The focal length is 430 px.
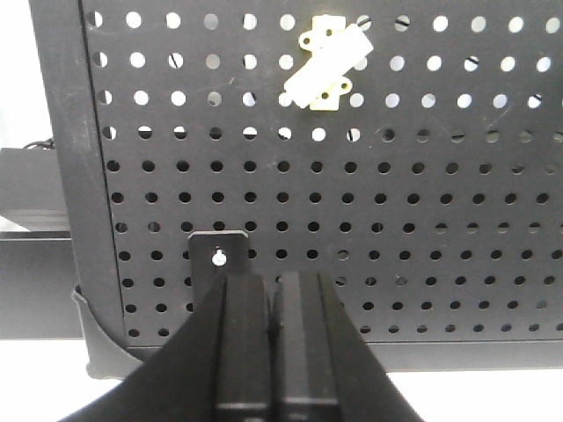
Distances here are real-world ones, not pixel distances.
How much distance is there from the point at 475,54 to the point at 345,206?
8.7 centimetres

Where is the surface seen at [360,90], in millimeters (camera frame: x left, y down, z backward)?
(-38, -44, -186)

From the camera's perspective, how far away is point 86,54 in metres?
0.190

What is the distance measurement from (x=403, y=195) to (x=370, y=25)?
0.080 m

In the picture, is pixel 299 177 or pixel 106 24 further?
pixel 299 177

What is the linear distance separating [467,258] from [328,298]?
147 millimetres

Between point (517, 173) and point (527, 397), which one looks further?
point (527, 397)

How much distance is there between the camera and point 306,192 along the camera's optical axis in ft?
0.688

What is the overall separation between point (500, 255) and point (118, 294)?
0.617 ft

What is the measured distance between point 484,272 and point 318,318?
16.0cm

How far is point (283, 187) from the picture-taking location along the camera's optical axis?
20.7 centimetres

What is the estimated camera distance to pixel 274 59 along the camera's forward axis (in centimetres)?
18.0

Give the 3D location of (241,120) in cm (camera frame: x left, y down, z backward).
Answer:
(1.4, -3.2, -19.5)

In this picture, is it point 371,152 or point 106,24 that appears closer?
point 106,24

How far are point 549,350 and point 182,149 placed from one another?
0.220 meters

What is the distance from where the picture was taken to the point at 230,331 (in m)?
0.084

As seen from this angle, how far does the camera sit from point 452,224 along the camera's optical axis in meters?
0.214

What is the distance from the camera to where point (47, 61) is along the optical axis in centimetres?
11.9

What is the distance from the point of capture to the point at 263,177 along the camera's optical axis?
20.5cm

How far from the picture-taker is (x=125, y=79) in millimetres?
190

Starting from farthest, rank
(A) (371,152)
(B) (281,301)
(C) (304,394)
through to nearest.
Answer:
(A) (371,152) > (B) (281,301) > (C) (304,394)

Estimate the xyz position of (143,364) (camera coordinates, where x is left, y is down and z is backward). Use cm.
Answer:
(2.2, 2.9, -7.4)

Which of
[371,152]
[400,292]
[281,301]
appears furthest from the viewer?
[400,292]
